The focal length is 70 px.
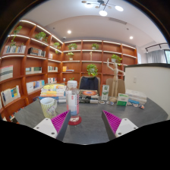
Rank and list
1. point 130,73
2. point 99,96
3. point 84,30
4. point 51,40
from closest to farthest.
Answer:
point 99,96, point 130,73, point 84,30, point 51,40

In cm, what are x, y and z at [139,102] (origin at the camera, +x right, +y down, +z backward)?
(48.4, 16.1, -41.4)

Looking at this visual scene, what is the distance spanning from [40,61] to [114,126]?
218.9cm

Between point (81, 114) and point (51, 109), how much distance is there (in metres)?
0.18

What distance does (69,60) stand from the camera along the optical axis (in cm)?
254.5

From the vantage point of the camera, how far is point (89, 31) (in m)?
1.74

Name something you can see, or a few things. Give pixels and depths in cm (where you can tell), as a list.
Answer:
- grey table (91, 125): 27.1 cm
- light green cup (49, 107): 26.9 cm
- clear bottle (73, 104)

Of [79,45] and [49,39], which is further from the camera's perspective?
[79,45]

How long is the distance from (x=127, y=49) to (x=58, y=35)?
9.619ft

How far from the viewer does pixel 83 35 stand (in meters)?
2.00

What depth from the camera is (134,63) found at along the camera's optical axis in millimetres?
2184

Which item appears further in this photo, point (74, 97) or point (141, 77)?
point (141, 77)

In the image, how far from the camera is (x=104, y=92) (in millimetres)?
547

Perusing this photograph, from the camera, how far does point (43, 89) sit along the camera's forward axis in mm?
492

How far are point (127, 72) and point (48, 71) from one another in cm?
222.2

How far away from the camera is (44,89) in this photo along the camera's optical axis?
1.622 ft

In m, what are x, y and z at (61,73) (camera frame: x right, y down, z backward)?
(-0.975, -0.471, -2.600)

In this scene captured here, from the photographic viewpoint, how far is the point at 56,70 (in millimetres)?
2421
